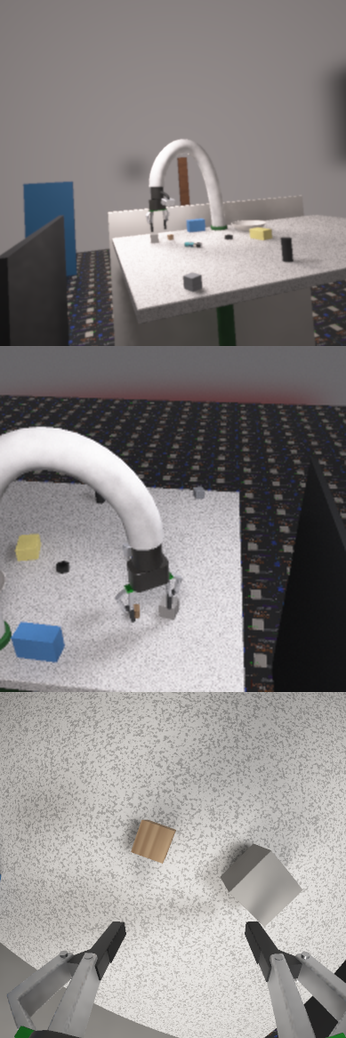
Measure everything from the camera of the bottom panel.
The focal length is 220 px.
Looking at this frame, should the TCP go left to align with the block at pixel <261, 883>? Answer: no
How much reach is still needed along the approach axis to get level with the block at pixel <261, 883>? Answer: 5 millimeters
